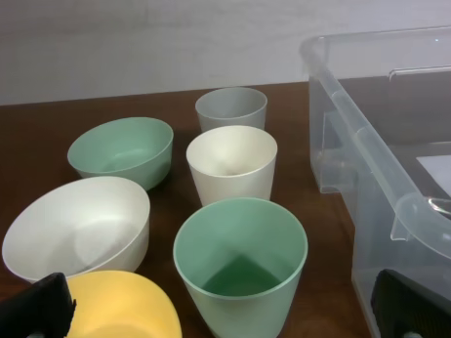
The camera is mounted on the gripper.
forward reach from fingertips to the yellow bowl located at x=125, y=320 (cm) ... 9
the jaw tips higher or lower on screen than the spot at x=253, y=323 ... higher
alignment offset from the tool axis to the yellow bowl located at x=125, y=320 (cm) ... 7 to the left and 13 down
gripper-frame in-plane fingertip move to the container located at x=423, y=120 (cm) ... 22 to the right and 3 down
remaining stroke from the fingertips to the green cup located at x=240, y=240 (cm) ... 12
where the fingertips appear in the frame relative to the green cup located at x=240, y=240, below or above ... below
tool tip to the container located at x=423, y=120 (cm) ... 36
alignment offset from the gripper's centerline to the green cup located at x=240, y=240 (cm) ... 1 to the right and 7 down
